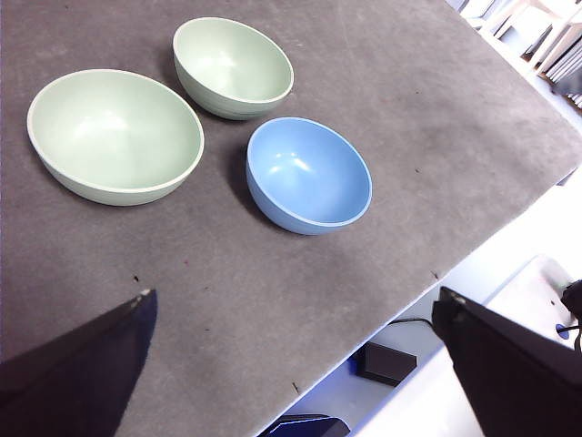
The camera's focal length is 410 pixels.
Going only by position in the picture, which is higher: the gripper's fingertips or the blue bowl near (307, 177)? the blue bowl near (307, 177)
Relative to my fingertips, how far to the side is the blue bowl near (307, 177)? right 0.5 inches
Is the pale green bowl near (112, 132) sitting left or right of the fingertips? left
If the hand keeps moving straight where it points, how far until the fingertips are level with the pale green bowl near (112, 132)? ~11.4 inches
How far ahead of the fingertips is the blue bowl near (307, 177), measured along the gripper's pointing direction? ~13.8 inches
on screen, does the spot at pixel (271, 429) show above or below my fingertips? below
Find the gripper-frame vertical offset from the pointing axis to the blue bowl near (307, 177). down 2.0 inches
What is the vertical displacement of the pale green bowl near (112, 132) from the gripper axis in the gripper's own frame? up 0.4 inches
